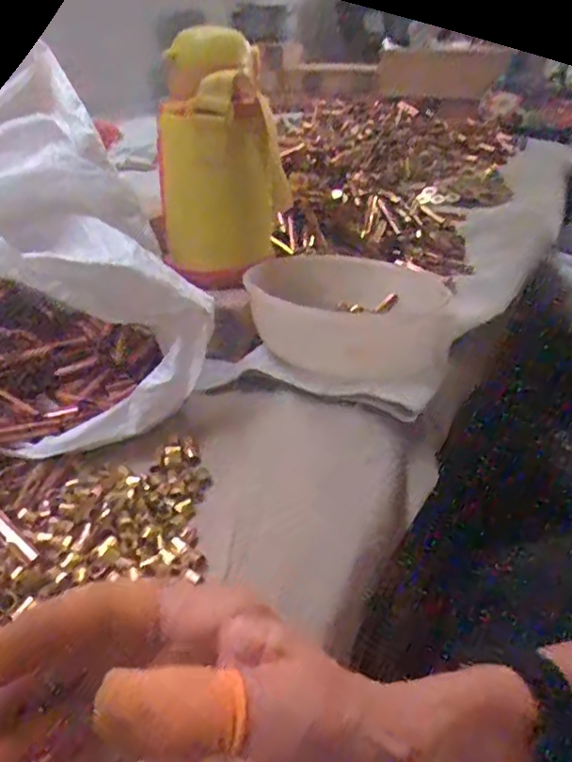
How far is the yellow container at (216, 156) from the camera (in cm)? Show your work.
Edge pixels: (208, 25), (236, 286)
Physical size ≈ 21.6 cm
Size in the image = √((236 − 208)² + (286 − 25)²) = 262 px
Focal length ≈ 600 px
Distance = focal length × physical size ÷ size in the image = 600 × 21.6 ÷ 262 = 49.5 cm
